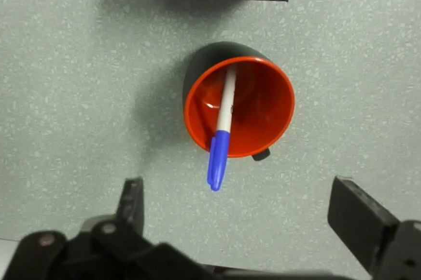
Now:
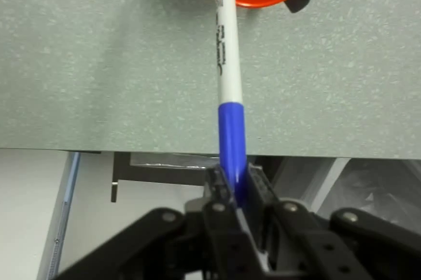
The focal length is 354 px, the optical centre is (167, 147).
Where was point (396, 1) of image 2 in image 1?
[340, 152]
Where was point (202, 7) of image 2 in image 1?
[182, 137]
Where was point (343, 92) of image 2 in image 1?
[297, 218]
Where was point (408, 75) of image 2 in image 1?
hidden
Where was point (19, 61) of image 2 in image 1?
[9, 160]
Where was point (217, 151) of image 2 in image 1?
hidden
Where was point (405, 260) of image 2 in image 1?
on the gripper
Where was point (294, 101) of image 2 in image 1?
[255, 222]
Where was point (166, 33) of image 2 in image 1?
[148, 154]
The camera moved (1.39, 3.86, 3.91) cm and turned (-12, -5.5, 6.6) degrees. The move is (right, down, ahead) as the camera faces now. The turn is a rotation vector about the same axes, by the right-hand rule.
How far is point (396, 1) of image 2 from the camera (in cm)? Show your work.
Match in image 1: (340, 152)
Lens distortion: small
Corrected for the turn = (340, 152) rotated by (12, 5.5, -6.6) degrees = (385, 51)
Shift in y = 51 - 1 = 50 px
Pixels from centre = 51 - 147 = -96 px
Depth = (focal length * move down - pixels from centre * move ahead) / shift = (354 * 3.86 - (-96) * 3.91) / 50 = (1366.44 - (-375.36)) / 50 = 1741.8 / 50 = 34.8 cm
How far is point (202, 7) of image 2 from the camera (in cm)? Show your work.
Match in image 1: (182, 137)
Lens distortion: small
Corrected for the turn = (182, 137) rotated by (12, 5.5, -6.6) degrees = (212, 57)
Shift in y = 57 - 7 = 50 px
Pixels from centre = 57 - 147 = -90 px
Depth = (focal length * move down - pixels from centre * move ahead) / shift = (354 * 3.86 - (-90) * 3.91) / 50 = (1366.44 - (-351.9)) / 50 = 1718.34 / 50 = 34.4 cm
